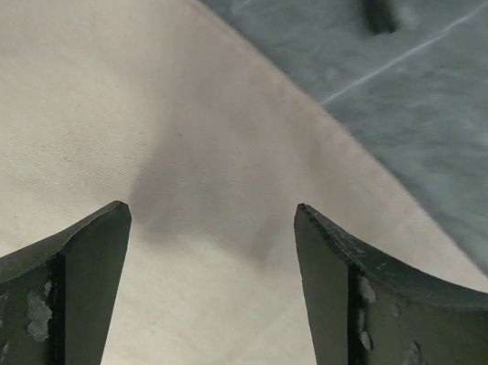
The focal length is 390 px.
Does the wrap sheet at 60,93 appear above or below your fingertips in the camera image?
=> above
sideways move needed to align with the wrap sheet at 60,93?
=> left by 5.8 centimetres
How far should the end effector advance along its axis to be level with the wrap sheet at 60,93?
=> 3.5 centimetres
